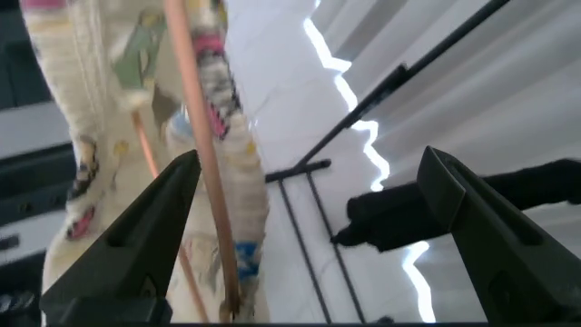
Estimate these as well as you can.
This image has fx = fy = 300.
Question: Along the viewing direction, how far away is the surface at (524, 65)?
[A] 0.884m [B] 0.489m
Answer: [A]

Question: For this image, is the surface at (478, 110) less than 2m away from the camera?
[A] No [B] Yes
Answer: [B]

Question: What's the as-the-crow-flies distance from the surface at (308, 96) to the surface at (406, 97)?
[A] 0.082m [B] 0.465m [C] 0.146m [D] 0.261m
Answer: [B]

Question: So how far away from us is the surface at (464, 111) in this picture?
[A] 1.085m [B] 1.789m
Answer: [A]

